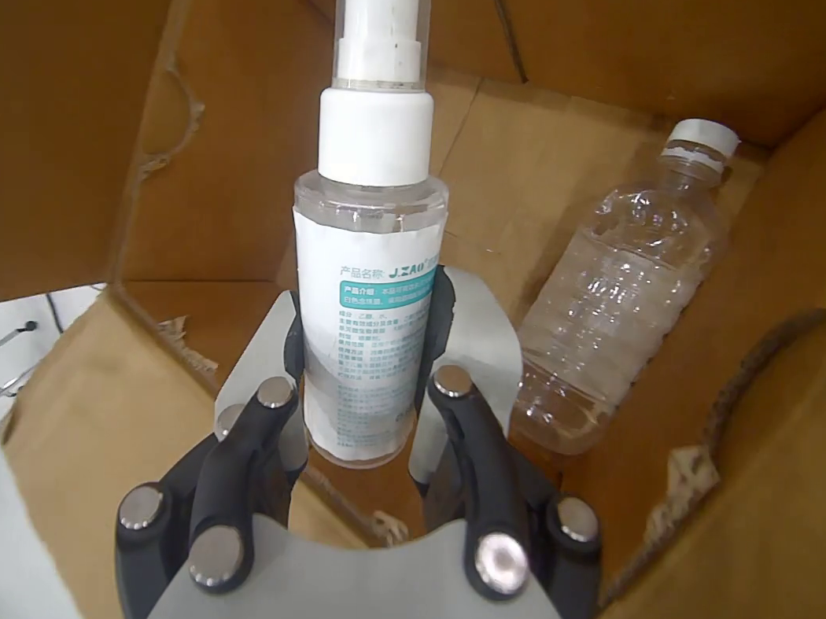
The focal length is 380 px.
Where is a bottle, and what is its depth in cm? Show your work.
Location: (369, 215)
Edges: (295, 196), (447, 196)
Span in the image = 447 − 295 = 152 px
Real span ≈ 3.8 cm
Distance from the camera = focal length × real span / span in the image = 380 × 3.8 / 152 = 9.5 cm
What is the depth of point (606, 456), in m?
0.168
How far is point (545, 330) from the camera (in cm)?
20.1
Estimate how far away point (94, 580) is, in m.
0.168
